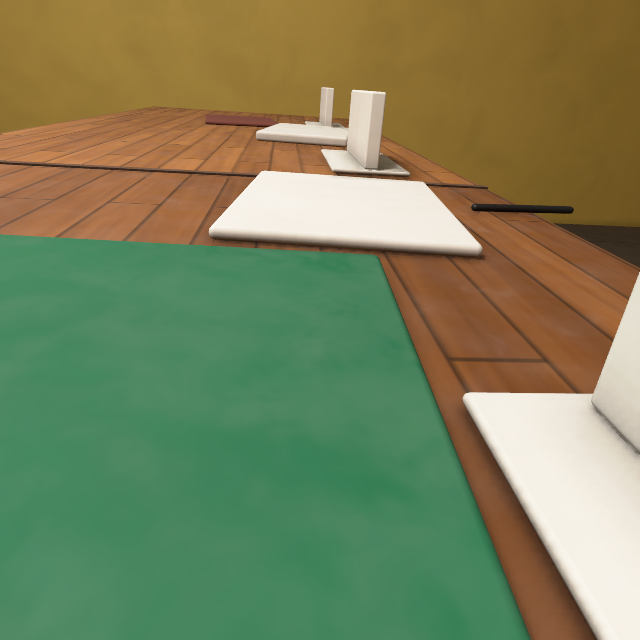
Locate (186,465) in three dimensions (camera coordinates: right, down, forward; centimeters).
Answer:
(-4.8, 5.2, 17.1)

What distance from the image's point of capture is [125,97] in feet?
10.876

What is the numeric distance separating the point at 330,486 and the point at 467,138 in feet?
12.732

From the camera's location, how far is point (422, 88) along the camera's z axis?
3421 millimetres

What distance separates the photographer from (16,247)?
1.194 ft

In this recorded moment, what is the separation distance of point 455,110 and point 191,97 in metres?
1.910

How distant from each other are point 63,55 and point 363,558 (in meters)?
3.951

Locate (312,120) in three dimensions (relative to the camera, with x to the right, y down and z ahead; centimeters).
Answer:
(-3.3, -88.4, 210.4)

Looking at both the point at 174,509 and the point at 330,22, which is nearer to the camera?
the point at 174,509

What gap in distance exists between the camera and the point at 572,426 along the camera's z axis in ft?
0.684

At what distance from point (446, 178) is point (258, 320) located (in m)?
0.702

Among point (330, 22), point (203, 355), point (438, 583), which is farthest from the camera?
point (330, 22)

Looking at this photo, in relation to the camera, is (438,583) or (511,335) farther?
(511,335)

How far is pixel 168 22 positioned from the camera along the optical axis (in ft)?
10.295

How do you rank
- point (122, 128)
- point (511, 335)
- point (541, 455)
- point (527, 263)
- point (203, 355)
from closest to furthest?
point (541, 455) → point (203, 355) → point (511, 335) → point (527, 263) → point (122, 128)

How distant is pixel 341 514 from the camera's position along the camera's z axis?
0.155 m

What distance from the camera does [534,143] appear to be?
11.966 feet

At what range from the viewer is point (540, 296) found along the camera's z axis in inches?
14.67

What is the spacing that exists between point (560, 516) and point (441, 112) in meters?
3.790

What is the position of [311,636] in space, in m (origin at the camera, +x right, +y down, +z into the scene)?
(-0.002, 0.080, 0.120)

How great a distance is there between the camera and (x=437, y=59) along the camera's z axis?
10.975 ft

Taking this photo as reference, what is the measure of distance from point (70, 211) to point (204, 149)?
57.1cm

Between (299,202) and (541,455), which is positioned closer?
(541,455)
